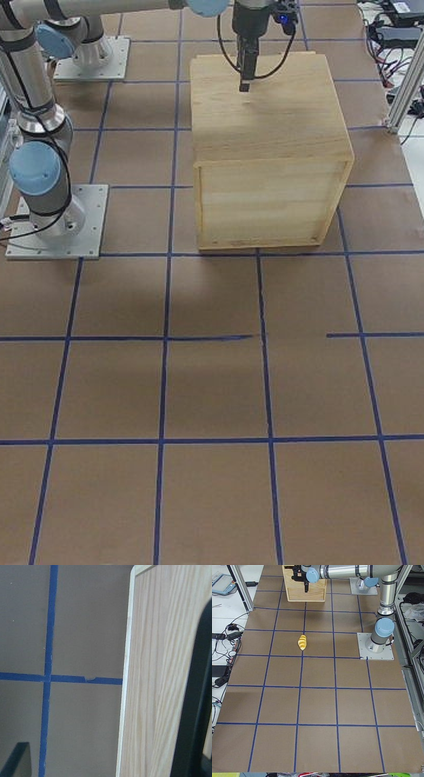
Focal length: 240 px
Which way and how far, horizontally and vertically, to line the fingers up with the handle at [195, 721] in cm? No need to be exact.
4 cm right, then 3 cm up
